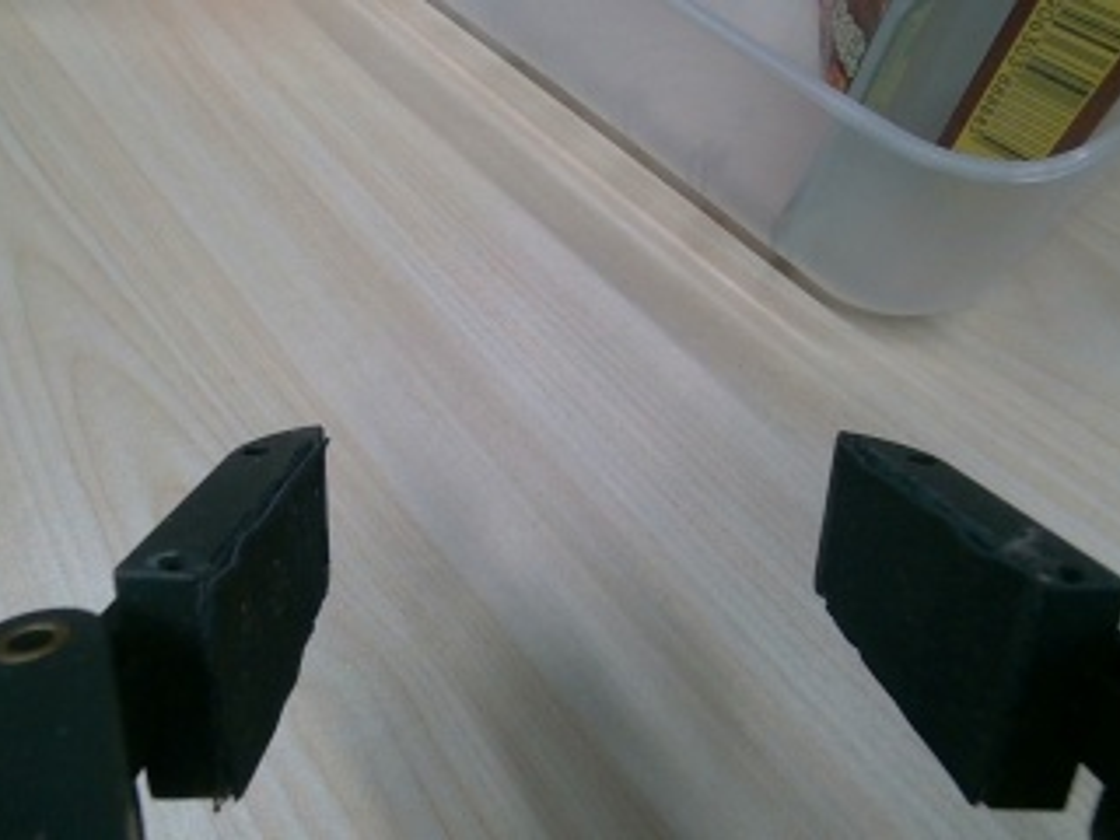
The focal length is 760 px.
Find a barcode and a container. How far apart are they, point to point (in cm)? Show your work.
Barcode: at (1076, 40), depth: about 12.9 cm
Container: at (901, 218), depth: about 12.9 cm
Offset across the image: about 4.2 cm
Depth offset = 12.9 - 12.9 = 0.0 cm
Distance = sqrt(offset across the image^2 + depth offset^2) = sqrt(4.2^2 + 0.0^2) = 4.2 cm
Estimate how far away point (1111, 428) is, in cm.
14.7
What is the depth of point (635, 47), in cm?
15.7
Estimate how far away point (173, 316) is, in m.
0.178
